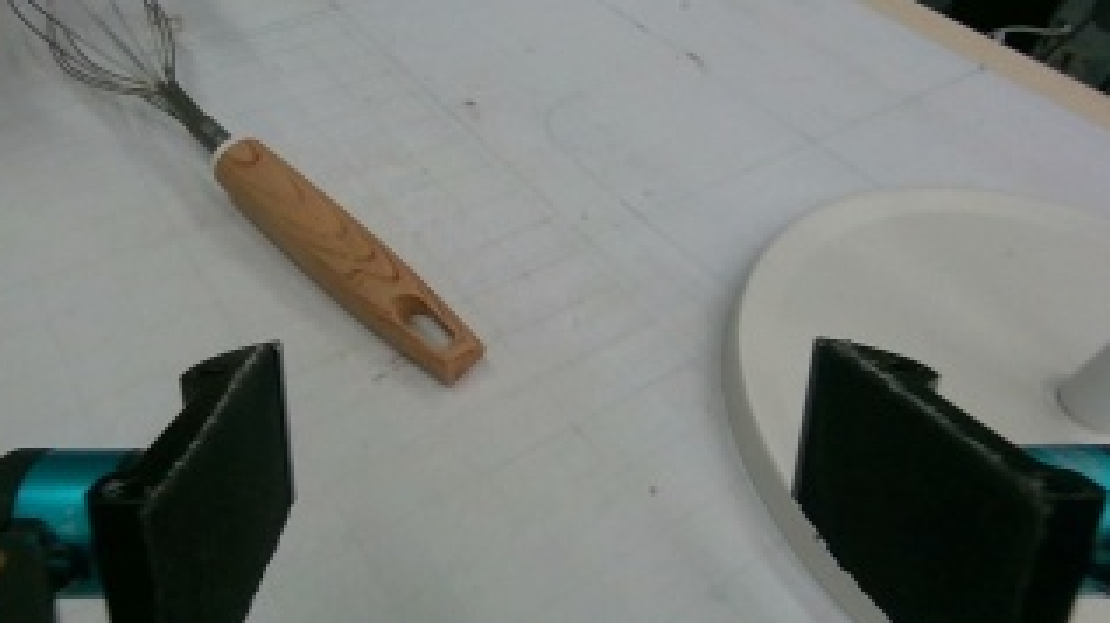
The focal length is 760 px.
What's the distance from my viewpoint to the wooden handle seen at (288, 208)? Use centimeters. 25 cm.
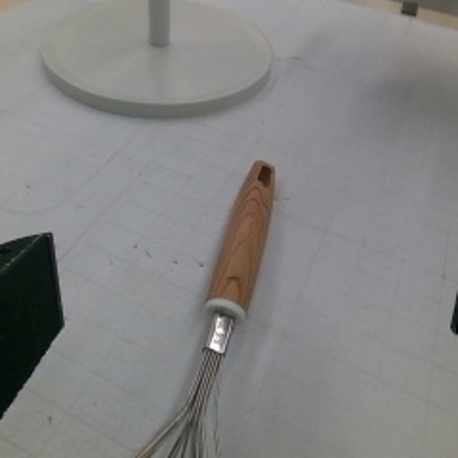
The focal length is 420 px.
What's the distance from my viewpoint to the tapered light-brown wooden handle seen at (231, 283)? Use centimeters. 20 cm.
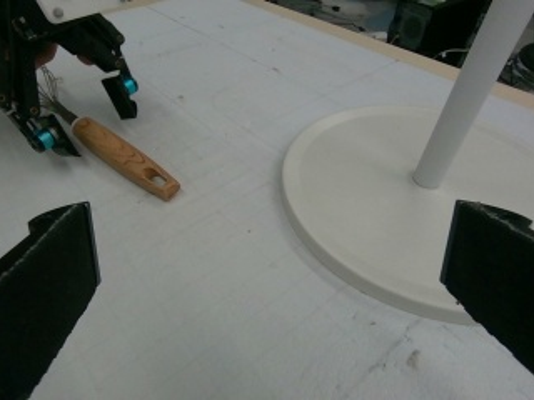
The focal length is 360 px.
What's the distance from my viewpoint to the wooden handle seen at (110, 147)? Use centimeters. 29 cm.
